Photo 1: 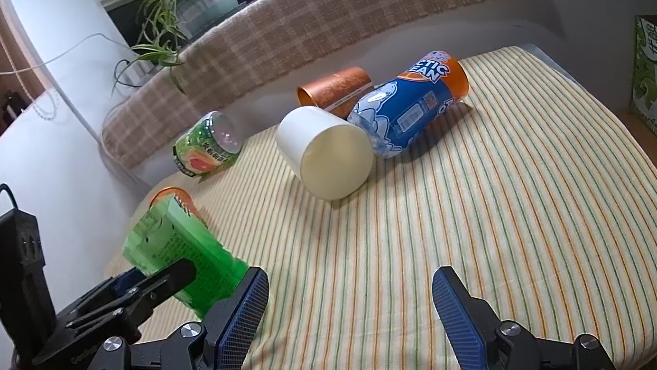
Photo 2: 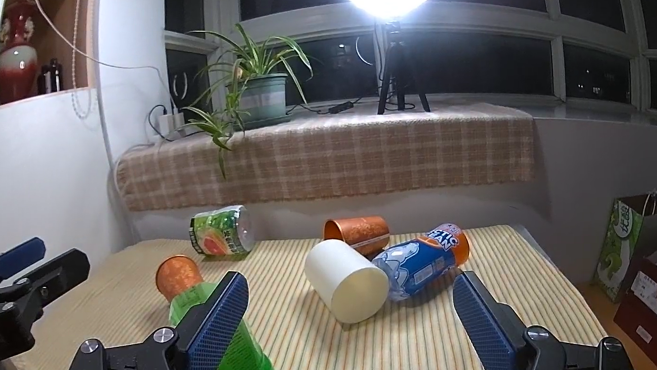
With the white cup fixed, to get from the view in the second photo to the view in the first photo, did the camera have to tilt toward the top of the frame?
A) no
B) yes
A
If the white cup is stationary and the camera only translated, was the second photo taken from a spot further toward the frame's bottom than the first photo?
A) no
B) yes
A
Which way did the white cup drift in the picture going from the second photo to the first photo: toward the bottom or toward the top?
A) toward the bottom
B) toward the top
B
